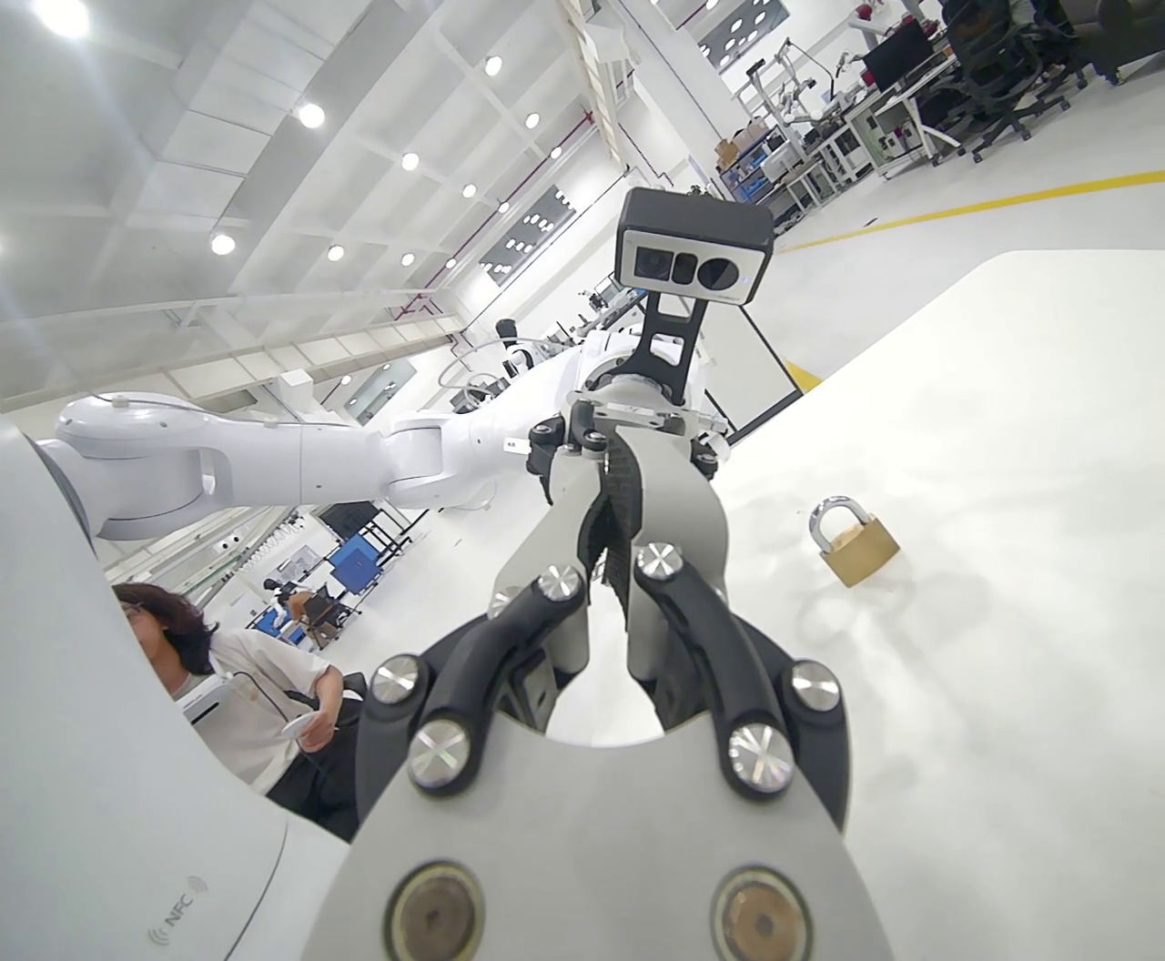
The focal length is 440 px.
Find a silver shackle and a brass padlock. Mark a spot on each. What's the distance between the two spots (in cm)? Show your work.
Silver shackle: pixel (826, 505), depth: about 30.4 cm
Brass padlock: pixel (867, 545), depth: about 29.1 cm
Offset in the image plane: about 3.4 cm
Depth offset = 30.4 - 29.1 = 1.3 cm
Total distance = sqrt(offset in the image plane^2 + depth offset^2) = sqrt(3.4^2 + 1.3^2) = 3.6 cm
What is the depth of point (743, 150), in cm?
535.1
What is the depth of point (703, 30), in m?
5.617
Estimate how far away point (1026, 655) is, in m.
0.193
